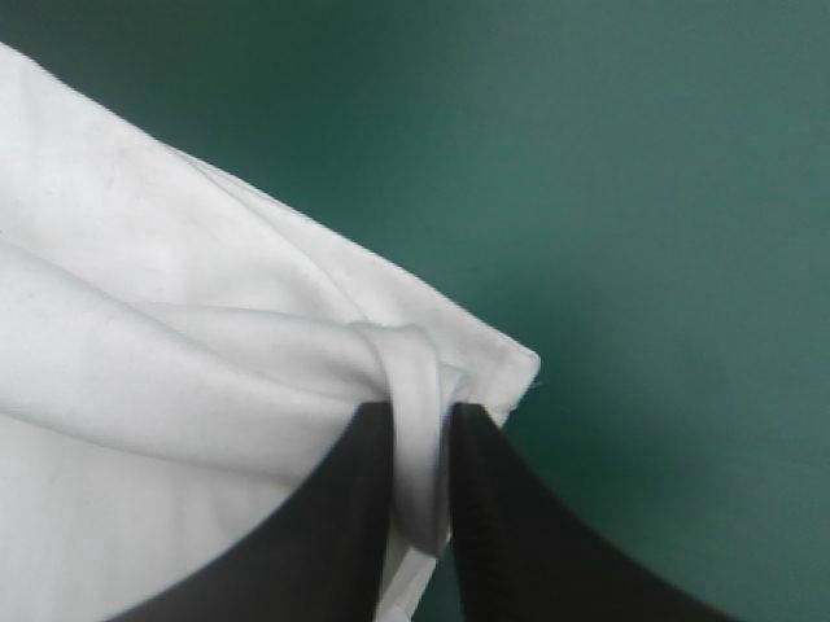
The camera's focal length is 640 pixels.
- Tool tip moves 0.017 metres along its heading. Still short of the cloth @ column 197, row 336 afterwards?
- Yes.
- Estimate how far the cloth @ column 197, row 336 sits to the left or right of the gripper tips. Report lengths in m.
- 0.055 metres left.
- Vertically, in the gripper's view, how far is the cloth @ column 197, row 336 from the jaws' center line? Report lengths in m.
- 0.004 metres up.
